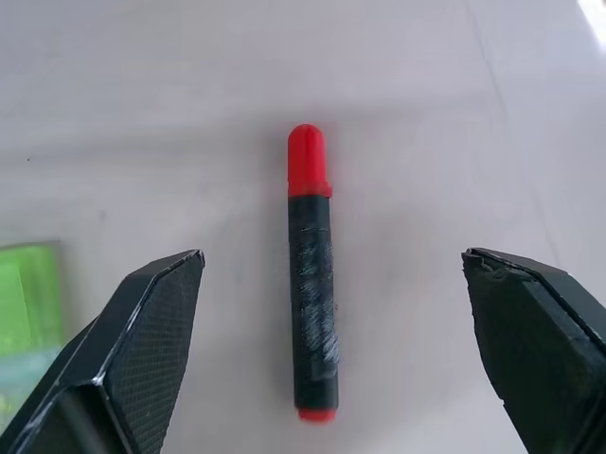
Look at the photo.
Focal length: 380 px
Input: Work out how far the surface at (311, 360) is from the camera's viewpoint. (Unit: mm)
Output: around 149 mm
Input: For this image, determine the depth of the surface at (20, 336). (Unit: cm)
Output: around 13.0 cm
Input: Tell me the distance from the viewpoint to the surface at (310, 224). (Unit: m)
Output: around 0.161 m
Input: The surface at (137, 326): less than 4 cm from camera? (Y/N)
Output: N
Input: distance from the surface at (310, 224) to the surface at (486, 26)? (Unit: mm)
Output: around 196 mm
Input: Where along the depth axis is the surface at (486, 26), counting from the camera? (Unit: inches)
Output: around 9.6 in
